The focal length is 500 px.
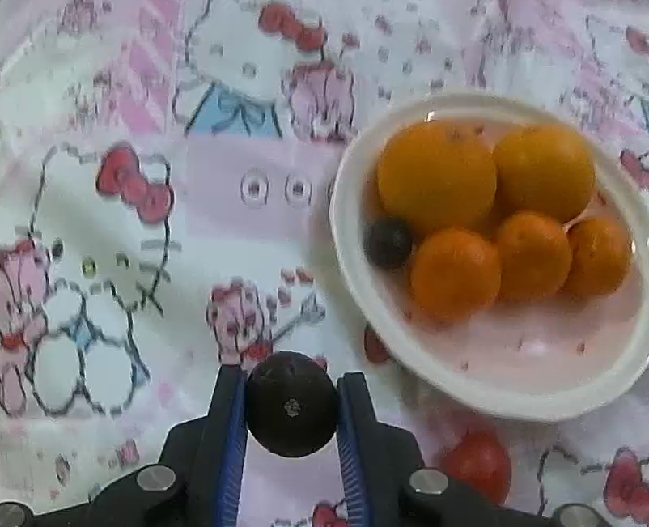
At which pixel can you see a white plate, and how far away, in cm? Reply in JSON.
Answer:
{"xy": [643, 259], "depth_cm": 25.0}

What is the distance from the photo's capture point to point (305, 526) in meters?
0.182

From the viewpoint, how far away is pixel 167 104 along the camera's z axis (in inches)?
9.98

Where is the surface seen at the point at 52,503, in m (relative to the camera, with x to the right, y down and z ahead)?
(-0.107, 0.097, 0.162)

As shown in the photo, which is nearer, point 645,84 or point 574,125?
point 574,125

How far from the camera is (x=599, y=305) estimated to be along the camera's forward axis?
249mm

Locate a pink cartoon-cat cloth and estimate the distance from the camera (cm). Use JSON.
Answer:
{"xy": [125, 194], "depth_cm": 22.3}

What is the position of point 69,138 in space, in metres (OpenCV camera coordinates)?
(-0.132, -0.066, 0.230)

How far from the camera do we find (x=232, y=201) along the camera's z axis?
0.239 meters

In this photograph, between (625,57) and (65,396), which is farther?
(625,57)

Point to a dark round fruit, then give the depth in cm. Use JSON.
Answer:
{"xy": [291, 405], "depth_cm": 10.9}

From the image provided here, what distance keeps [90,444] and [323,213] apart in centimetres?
15.4

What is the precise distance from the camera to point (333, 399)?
0.369 feet

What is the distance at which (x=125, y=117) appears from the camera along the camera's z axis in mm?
242

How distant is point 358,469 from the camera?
85 mm

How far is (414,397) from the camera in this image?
21.5 cm

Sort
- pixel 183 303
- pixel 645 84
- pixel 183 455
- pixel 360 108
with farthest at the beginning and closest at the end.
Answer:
pixel 645 84 → pixel 360 108 → pixel 183 303 → pixel 183 455

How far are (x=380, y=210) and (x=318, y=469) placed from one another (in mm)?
129

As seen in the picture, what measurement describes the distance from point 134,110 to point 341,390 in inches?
8.00

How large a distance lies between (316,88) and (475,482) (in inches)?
8.88
